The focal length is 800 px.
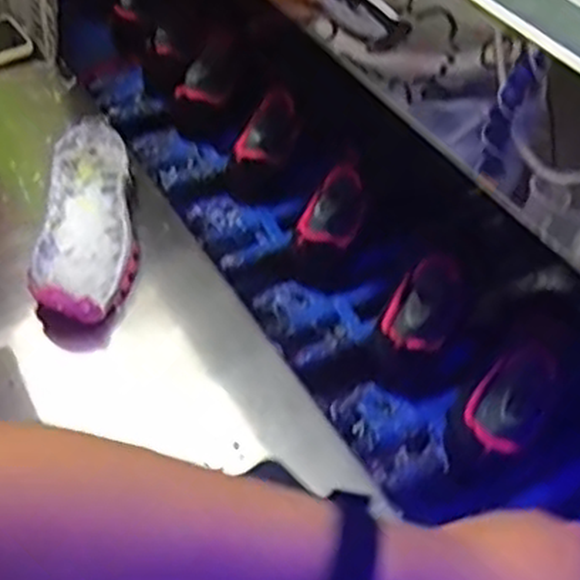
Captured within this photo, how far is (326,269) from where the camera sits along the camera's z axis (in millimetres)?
860

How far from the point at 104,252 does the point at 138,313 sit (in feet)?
0.243

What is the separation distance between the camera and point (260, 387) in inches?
25.74

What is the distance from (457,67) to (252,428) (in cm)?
69.0

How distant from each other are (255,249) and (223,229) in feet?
0.153

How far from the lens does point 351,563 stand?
0.335 meters

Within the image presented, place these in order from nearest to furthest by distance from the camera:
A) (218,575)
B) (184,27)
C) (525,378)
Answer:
1. (218,575)
2. (525,378)
3. (184,27)

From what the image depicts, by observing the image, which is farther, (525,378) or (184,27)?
(184,27)

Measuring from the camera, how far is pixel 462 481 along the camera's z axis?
0.649m

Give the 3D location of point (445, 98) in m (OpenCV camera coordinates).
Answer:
(0.220, -0.271, 1.159)

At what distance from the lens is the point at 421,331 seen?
26.01 inches

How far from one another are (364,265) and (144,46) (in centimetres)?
39.9

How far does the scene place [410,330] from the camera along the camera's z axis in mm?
656

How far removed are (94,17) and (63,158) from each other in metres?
0.402

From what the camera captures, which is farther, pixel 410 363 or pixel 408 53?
pixel 408 53

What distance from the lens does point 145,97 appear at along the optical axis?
1.019 metres

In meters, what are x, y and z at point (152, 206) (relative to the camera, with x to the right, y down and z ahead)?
(-0.139, -0.084, 0.806)

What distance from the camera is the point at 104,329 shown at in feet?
2.341

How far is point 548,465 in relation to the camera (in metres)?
0.637

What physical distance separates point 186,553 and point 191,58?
0.735 m

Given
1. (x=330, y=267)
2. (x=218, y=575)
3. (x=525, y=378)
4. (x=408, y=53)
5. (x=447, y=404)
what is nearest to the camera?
(x=218, y=575)

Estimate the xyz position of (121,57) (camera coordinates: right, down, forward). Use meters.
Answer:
(-0.216, -0.298, 1.030)

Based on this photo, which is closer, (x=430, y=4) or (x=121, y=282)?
(x=121, y=282)
